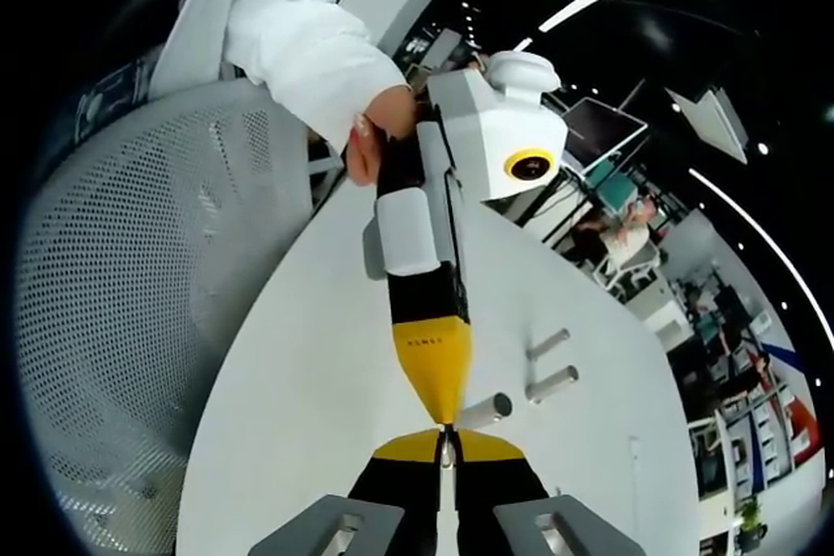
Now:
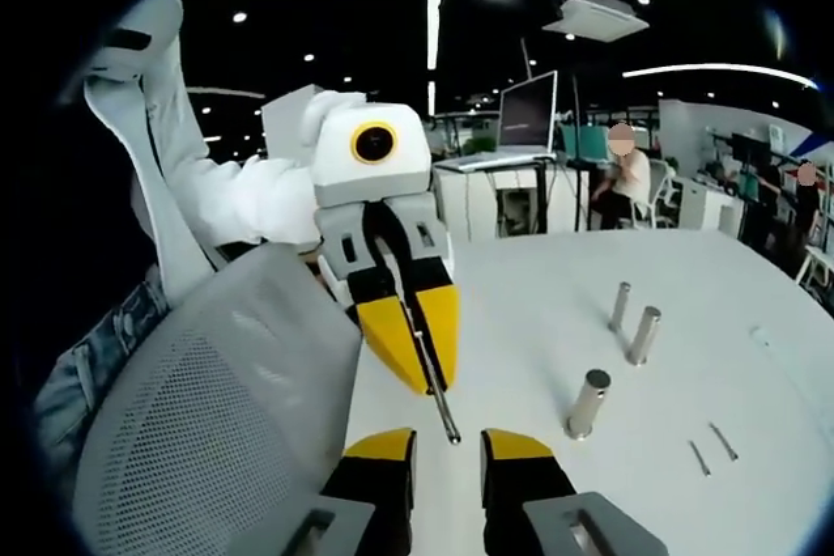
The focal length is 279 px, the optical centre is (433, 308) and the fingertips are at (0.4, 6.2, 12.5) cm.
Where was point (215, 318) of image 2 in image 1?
[189, 129]
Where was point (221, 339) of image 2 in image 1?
[182, 155]
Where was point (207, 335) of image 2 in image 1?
[168, 147]
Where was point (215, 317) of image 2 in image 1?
[190, 128]
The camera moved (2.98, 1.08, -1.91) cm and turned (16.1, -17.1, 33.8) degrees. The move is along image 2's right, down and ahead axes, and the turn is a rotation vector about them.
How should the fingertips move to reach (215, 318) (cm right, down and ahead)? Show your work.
Same point in image 1: (189, 129)
Lens distortion: too large to triangulate
Depth: about 19.1 cm
Right of the camera: about -19.3 cm
Down from the camera: about 0.8 cm
From the fingertips = (right, down, depth) - fingertips = (-19.3, 0.8, 19.1) - (0.4, 6.2, 12.5) = (-19.7, -5.4, 6.6) cm
Between the fingers? no
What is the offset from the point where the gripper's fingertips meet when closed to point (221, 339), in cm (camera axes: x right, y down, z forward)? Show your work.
Same point in image 1: (182, 155)
Lens distortion: too large to triangulate
Depth: about 19.2 cm
Right of the camera: about -18.6 cm
Down from the camera: about 2.7 cm
From the fingertips = (right, down, depth) - fingertips = (-18.6, 2.7, 19.2) - (0.4, 6.2, 12.5) = (-19.0, -3.5, 6.7) cm
Between the fingers? no
